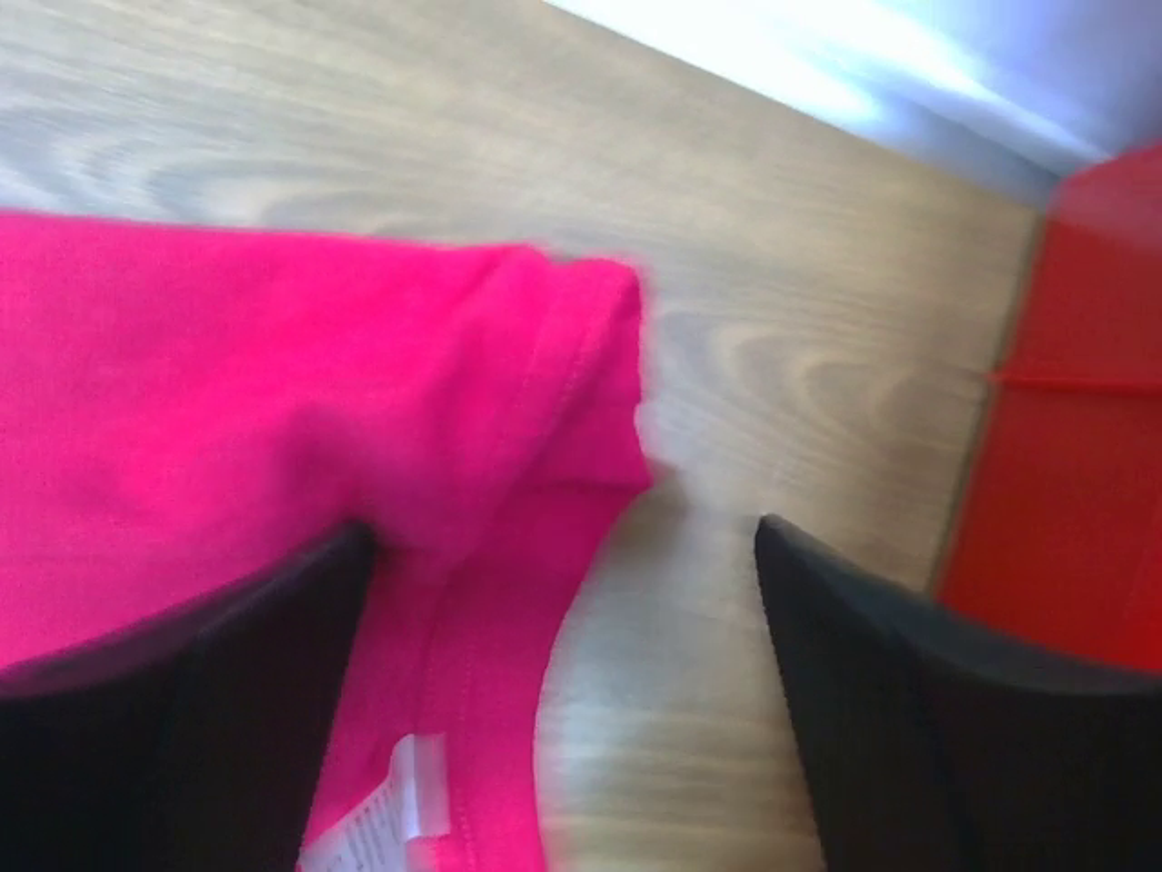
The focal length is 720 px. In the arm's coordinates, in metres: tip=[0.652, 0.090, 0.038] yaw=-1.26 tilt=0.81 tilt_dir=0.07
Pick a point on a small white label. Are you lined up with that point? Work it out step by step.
Small white label: pixel (405, 809)
Where the gripper would land if it went straight down: (549, 526)
Error right in the image ~ -0.033 m
Error up in the image ~ -0.063 m
Image right, in the arm's axes = (cos(yaw), sin(yaw)) = (cos(-1.26), sin(-1.26)) = (0.306, -0.952)
Image up, in the arm's axes = (-sin(yaw), cos(yaw)) = (0.952, 0.306)
Move = error right * image right + error up * image up = -0.033 * (0.306, -0.952) + (-0.063) * (0.952, 0.306) = (-0.070, 0.012) m
New position = tip + move = (0.652, 0.090) + (-0.070, 0.012) = (0.582, 0.102) m
Length of the move = sqrt((-0.070)**2 + 0.012**2) = 0.071 m
Lined up (within 0.02 m)? 0.071 >= 0.02, so no
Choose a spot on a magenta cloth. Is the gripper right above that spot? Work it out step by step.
Magenta cloth: pixel (220, 395)
Where the gripper would land if it went straight down: (549, 526)
Error right in the image ~ -0.064 m
Error up in the image ~ 0.030 m
Image right, in the arm's axes = (cos(yaw), sin(yaw)) = (cos(-1.26), sin(-1.26)) = (0.306, -0.952)
Image up, in the arm's axes = (-sin(yaw), cos(yaw)) = (0.952, 0.306)
Move = error right * image right + error up * image up = -0.064 * (0.306, -0.952) + 0.030 * (0.952, 0.306) = (0.009, 0.070) m
New position = tip + move = (0.652, 0.090) + (0.009, 0.070) = (0.661, 0.160) m
Length of the move = sqrt(0.009**2 + 0.070**2) = 0.071 m
Lined up (within 0.02 m)? 0.071 >= 0.02, so no
